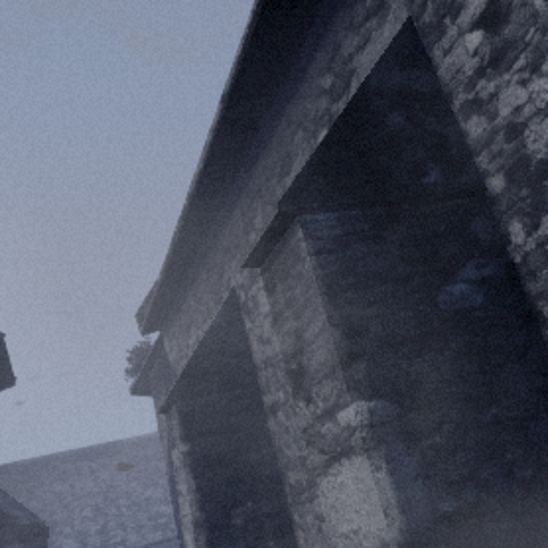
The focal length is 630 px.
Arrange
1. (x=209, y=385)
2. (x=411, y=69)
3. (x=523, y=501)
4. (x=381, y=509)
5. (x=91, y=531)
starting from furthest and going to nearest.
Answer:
(x=91, y=531), (x=209, y=385), (x=411, y=69), (x=523, y=501), (x=381, y=509)

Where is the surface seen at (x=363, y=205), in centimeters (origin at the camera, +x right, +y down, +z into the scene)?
(43, -34, 307)

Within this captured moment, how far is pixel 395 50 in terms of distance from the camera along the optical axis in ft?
11.6

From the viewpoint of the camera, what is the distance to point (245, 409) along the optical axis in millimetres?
6975

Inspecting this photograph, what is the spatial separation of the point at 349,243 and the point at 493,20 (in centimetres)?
133

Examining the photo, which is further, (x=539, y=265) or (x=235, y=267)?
(x=235, y=267)

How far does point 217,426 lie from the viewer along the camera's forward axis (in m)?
6.81

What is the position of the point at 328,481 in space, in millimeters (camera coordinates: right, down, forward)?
(245, 957, 3015)

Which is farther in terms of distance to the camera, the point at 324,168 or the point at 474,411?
the point at 324,168

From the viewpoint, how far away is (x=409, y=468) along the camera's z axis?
2.67 meters

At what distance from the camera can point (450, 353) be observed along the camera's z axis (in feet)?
9.60

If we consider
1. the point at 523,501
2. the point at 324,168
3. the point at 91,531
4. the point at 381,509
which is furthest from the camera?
the point at 91,531

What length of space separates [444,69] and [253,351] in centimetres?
432

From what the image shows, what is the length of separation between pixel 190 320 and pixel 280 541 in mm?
3933

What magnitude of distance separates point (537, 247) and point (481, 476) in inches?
43.1

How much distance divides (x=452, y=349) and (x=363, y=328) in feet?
1.44

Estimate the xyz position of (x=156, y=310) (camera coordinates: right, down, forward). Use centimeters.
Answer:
(-201, 59, 1067)

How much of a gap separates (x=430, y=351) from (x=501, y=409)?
1.31 ft

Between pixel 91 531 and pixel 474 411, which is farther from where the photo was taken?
pixel 91 531

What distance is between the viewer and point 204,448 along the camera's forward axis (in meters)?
6.69

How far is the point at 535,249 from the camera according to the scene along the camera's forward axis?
3.08 m

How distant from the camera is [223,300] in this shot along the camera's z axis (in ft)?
25.6

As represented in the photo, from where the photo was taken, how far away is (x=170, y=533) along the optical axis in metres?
34.0
